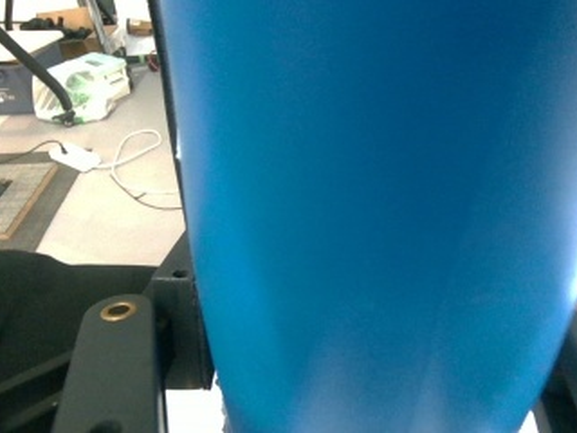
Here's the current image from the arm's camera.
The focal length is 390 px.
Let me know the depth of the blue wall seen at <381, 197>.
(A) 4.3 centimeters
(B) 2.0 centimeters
(A) 4.3 centimeters
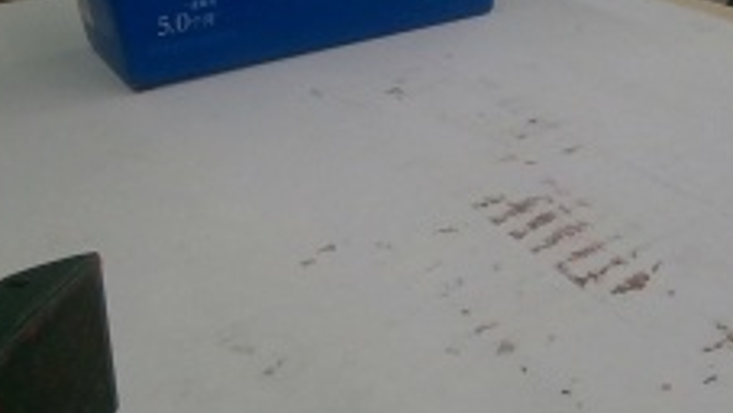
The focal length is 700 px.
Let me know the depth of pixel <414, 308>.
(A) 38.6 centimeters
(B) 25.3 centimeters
(B) 25.3 centimeters
